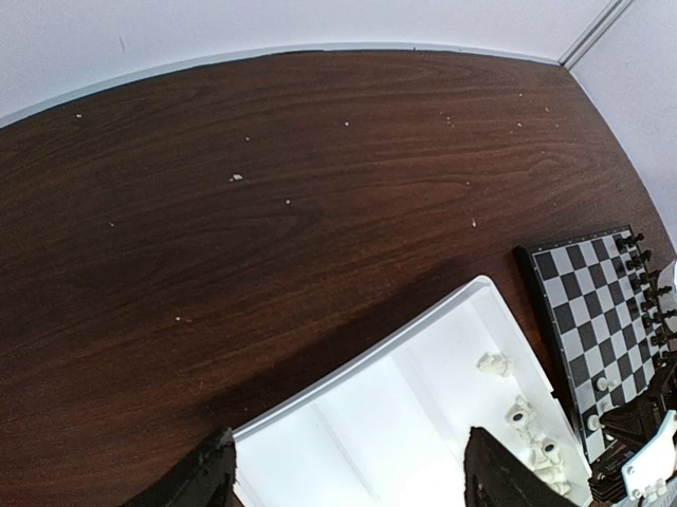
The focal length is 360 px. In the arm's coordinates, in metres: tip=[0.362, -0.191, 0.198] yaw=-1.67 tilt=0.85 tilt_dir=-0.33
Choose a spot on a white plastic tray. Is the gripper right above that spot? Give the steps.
White plastic tray: at (374, 435)
Where the gripper would land: (291, 419)
Gap right in the picture: about 0.069 m
Gap up in the picture: about -0.013 m
Picture right, in the arm's axes = (cos(yaw), sin(yaw)) = (cos(-1.67), sin(-1.67)) = (-0.099, -0.995)
Picture up, in the arm's axes = (-sin(yaw), cos(yaw)) = (0.995, -0.099)
Move = gap right * picture right + gap up * picture up = 0.069 * (-0.099, -0.995) + (-0.013) * (0.995, -0.099) = (-0.020, -0.067) m
New position = tip + move = (0.362, -0.191) + (-0.020, -0.067) = (0.342, -0.258) m
Distance to move = sqrt((-0.020)^2 + (-0.067)^2) = 0.070 m
Lined up (within 0.02 m)? 0.070 >= 0.02, so no
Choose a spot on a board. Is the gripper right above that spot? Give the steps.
Board: at (582, 279)
Where the gripper would land: (291, 419)
Gap right in the picture: about 0.336 m
Gap up in the picture: about 0.141 m
Picture right, in the arm's axes = (cos(yaw), sin(yaw)) = (cos(-1.67), sin(-1.67)) = (-0.099, -0.995)
Picture up, in the arm's axes = (-sin(yaw), cos(yaw)) = (0.995, -0.099)
Move = gap right * picture right + gap up * picture up = 0.336 * (-0.099, -0.995) + 0.141 * (0.995, -0.099) = (0.107, -0.348) m
New position = tip + move = (0.362, -0.191) + (0.107, -0.348) = (0.469, -0.539) m
Distance to move = sqrt(0.107^2 + (-0.348)^2) = 0.364 m
Lined up (within 0.02 m)? 0.364 >= 0.02, so no
